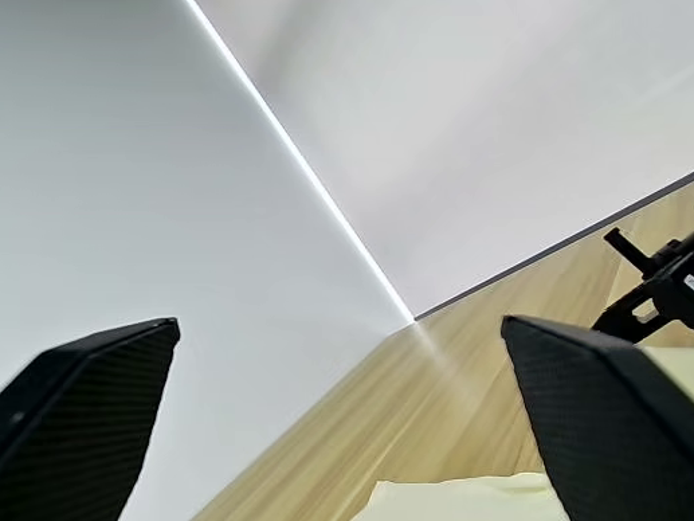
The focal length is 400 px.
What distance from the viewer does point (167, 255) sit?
30.59 inches

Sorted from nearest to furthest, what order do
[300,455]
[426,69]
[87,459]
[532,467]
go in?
[87,459]
[532,467]
[300,455]
[426,69]

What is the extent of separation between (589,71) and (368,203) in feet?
1.76

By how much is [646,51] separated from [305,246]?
754 mm

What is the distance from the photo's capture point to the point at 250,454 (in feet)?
2.35

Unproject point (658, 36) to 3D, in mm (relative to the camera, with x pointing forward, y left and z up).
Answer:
(729, -530, 380)

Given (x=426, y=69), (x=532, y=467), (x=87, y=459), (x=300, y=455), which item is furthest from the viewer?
(x=426, y=69)

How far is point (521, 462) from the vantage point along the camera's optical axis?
0.35 m

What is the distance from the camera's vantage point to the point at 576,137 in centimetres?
83.9

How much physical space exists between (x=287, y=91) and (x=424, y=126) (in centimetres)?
38.5

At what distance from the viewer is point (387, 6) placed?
0.92m

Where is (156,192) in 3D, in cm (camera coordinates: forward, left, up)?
(81.9, 39.0, 13.8)

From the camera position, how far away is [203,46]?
1080 millimetres

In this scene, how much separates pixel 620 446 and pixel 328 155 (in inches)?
43.13

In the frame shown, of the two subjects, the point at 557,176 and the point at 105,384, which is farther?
the point at 557,176

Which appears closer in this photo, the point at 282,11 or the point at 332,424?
the point at 332,424

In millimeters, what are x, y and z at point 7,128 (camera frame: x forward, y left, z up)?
(705, 604, 235)

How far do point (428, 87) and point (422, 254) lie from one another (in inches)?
15.59

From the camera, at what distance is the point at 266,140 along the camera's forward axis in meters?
1.08

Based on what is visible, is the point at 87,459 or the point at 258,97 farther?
the point at 258,97

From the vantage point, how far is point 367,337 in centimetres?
102.5

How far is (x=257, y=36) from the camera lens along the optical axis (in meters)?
1.08

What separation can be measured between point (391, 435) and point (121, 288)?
0.53m
